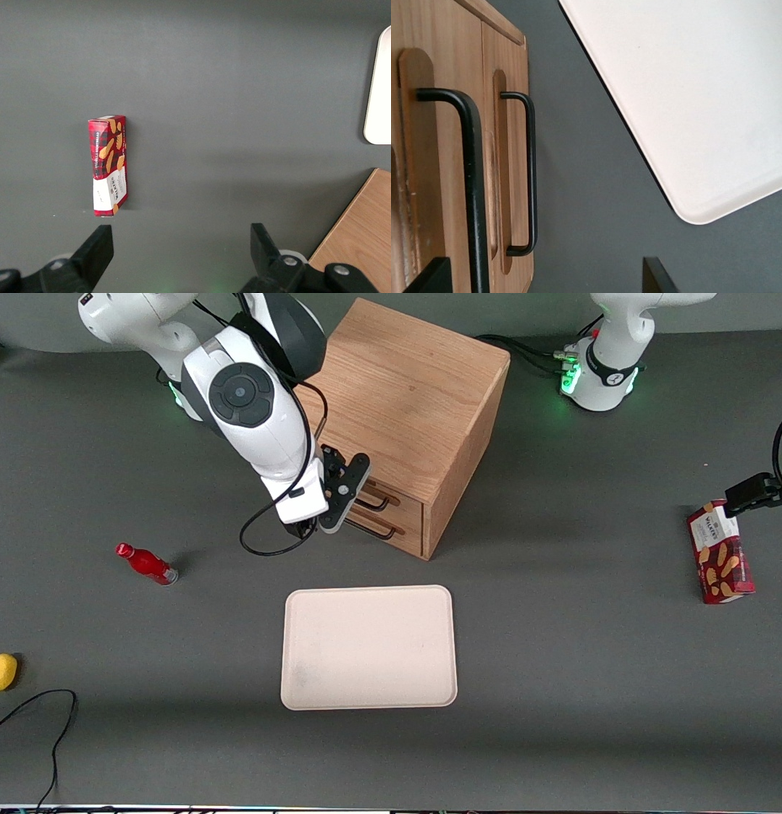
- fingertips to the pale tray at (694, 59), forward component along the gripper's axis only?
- 27.4 centimetres
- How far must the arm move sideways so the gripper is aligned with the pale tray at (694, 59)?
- 17.4 centimetres to the right
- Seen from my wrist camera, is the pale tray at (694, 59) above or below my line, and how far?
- 13.5 centimetres up
